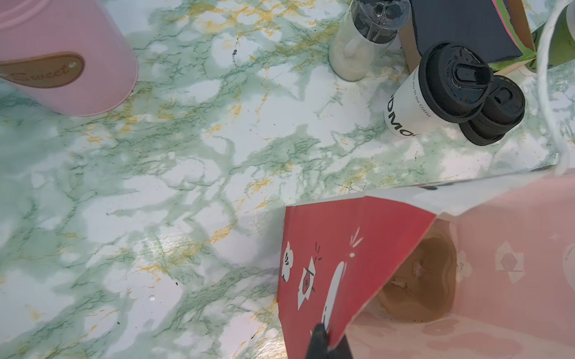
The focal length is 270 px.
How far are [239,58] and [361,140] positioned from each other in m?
0.190

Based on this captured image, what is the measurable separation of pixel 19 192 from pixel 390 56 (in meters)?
0.470

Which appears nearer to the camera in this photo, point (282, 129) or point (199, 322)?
point (199, 322)

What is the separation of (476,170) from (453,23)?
213mm

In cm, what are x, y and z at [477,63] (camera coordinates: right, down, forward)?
(21.1, -12.0, 27.1)

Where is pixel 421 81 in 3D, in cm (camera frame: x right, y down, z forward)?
(14.8, -10.1, 27.8)

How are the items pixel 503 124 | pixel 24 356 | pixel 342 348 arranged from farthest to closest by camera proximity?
pixel 503 124
pixel 24 356
pixel 342 348

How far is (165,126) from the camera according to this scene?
0.335 metres

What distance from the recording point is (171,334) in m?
0.305

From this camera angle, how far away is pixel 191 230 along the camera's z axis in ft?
1.061

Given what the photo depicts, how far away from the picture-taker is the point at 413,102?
30.3cm

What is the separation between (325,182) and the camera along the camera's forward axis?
356 mm

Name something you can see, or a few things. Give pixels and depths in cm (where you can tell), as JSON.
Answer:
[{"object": "pink straw holder", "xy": [50, 44], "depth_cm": 22.3}, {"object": "takeout coffee", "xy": [424, 94], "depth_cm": 27.7}, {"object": "clear shaker jar", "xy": [366, 31]}]

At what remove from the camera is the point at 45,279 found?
11.71 inches

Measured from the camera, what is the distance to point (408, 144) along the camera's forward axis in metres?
0.384

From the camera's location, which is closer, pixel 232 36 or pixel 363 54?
pixel 363 54

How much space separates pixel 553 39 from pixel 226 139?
528 mm

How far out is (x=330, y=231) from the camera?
132 millimetres
